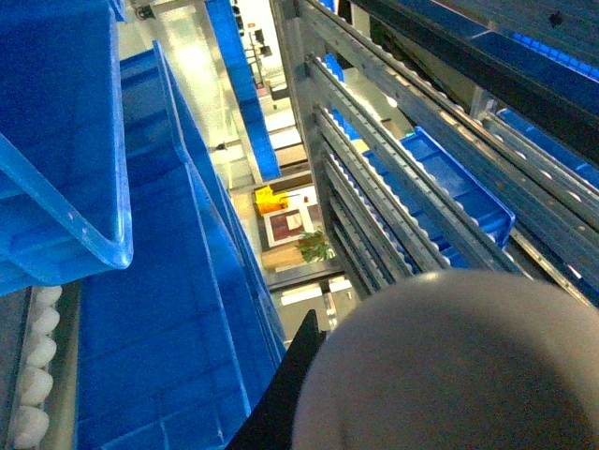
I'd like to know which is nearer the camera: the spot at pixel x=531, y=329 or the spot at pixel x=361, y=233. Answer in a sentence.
I'd say the spot at pixel x=531, y=329.
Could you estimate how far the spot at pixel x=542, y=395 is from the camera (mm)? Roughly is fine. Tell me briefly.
About 60 mm from the camera.
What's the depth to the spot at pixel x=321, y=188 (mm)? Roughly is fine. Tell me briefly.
Somewhere near 1208 mm.
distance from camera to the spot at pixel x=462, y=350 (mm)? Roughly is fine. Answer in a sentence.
The depth is 66 mm.
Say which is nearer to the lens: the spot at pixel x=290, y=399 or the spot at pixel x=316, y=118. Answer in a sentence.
The spot at pixel x=290, y=399 is the nearer one.
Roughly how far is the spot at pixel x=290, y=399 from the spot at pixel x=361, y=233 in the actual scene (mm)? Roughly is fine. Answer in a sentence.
It comes to 938 mm.
